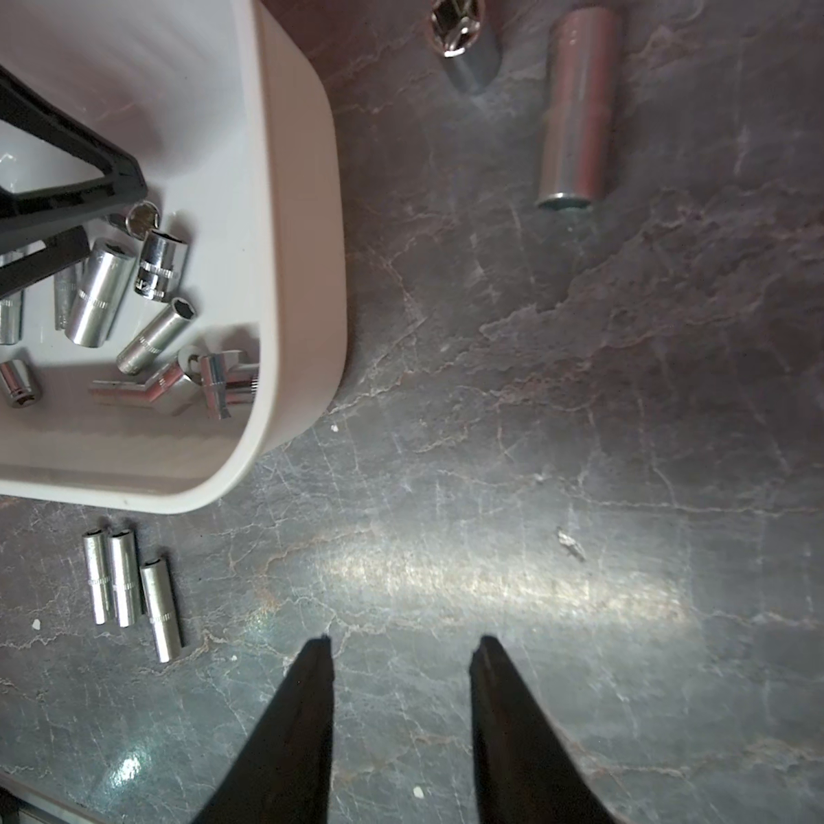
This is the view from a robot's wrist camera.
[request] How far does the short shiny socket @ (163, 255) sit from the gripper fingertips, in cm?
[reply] around 18 centimeters
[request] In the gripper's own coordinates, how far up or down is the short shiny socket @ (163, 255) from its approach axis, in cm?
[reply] 5 centimeters up
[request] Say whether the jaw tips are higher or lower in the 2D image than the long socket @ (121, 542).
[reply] lower
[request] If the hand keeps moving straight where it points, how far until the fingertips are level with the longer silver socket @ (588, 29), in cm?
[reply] around 9 centimeters
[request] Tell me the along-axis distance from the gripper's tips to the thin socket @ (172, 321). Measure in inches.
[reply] around 5 inches
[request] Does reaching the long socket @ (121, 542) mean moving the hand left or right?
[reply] left
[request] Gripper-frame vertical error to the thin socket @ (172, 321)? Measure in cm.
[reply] 3 centimeters up
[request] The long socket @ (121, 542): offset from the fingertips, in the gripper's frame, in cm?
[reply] 14 centimeters to the left, then 8 centimeters down, then 12 centimeters forward
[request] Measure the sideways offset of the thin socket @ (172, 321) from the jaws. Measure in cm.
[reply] 10 centimeters to the left
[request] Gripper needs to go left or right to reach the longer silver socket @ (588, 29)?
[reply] right
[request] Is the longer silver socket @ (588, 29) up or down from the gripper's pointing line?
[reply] up
